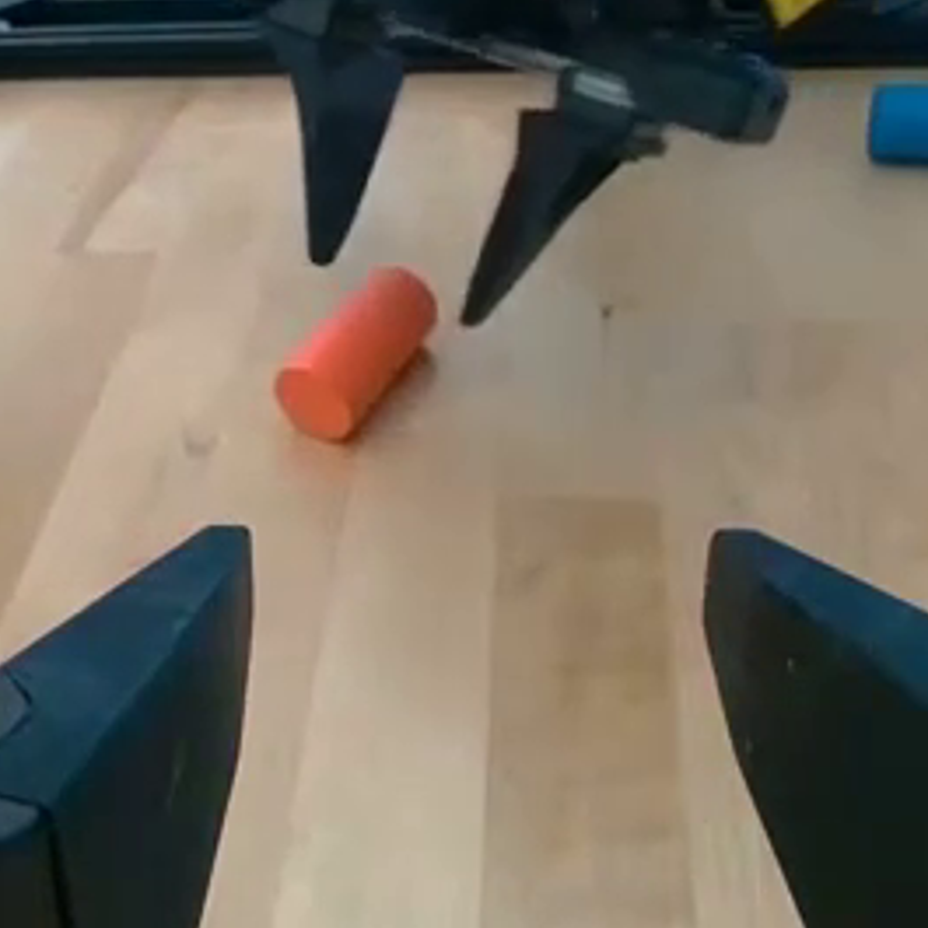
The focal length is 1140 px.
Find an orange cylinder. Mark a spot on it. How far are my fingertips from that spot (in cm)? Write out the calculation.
Where the fingertips would meet: pixel (481, 598), depth ~ 11.0 cm
Orange cylinder: pixel (341, 369), depth ~ 35.7 cm
Forward = object depth - fingertip depth = 35.7 - 11.0 = 24.7 cm
Right of the fingertips ~ -2.1 cm
Down from the fingertips ~ -2.9 cm
Straight-line distance = sqrt(forward**2 + right**2 + down**2) = sqrt(24.7**2 + (-2.1)**2 + (-2.9)**2) = 25.0 cm
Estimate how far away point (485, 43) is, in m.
0.316
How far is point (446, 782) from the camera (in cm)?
27.7
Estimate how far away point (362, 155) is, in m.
0.369
